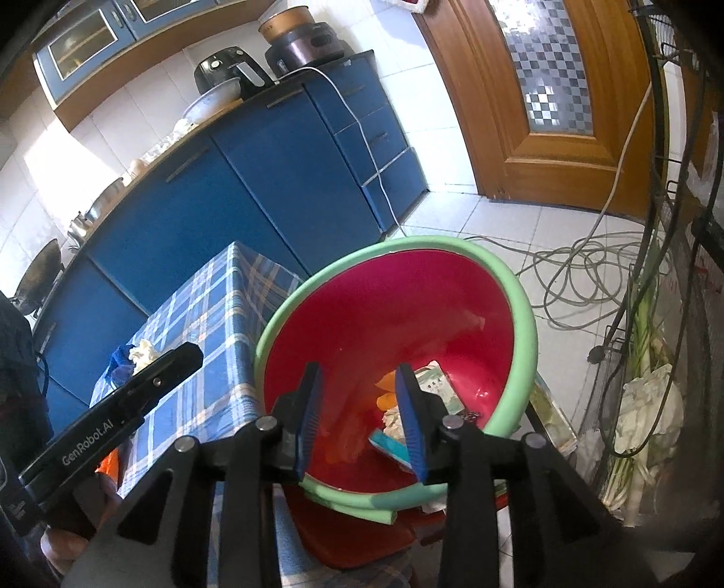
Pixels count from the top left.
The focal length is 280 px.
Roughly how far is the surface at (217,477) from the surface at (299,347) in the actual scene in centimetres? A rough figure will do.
24 cm
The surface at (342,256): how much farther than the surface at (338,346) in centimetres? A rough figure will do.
73 cm
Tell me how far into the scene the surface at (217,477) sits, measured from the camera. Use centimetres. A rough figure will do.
7 cm
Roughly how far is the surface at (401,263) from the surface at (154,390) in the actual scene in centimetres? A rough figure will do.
25 cm
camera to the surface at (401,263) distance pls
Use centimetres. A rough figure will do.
29 cm
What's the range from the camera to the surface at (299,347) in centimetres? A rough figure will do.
30 cm
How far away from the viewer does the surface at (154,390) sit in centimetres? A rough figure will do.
12 cm
